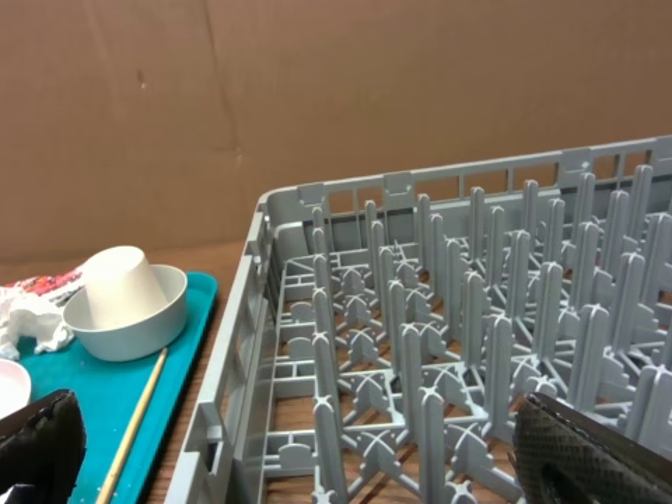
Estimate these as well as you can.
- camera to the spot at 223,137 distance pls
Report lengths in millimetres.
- 578 mm
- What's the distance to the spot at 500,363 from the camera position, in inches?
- 10.7 in
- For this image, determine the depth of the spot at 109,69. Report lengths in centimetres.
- 53.8 cm
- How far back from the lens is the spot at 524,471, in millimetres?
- 95 mm
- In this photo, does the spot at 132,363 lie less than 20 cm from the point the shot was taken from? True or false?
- false
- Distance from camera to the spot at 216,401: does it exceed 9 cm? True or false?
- true
